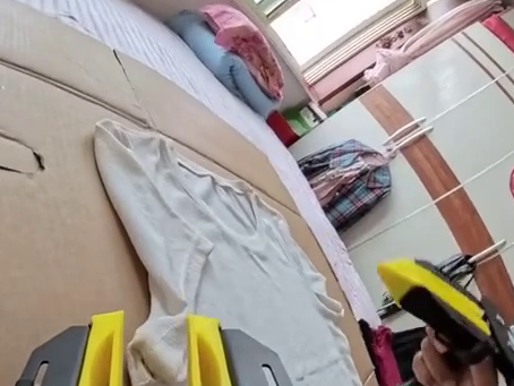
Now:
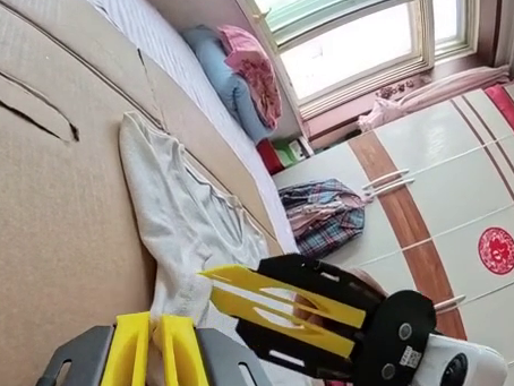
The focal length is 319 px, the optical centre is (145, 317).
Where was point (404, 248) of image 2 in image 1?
[436, 199]
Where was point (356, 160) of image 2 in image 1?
[370, 116]
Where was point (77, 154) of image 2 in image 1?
[43, 184]
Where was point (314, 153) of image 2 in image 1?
[326, 116]
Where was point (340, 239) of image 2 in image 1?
[369, 201]
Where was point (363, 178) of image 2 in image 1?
[382, 133]
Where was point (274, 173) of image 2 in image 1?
[290, 145]
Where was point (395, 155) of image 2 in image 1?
[409, 105]
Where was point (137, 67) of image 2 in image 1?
[114, 70]
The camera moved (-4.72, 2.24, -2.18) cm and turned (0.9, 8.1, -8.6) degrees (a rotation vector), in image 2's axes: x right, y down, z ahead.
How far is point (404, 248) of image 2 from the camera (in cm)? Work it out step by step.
Same point in image 1: (436, 199)
Lens distortion: too large to triangulate
Estimated depth ≈ 207.2 cm
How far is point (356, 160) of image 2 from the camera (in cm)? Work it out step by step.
Same point in image 1: (370, 116)
Lens distortion: too large to triangulate
Estimated depth ≈ 234.6 cm
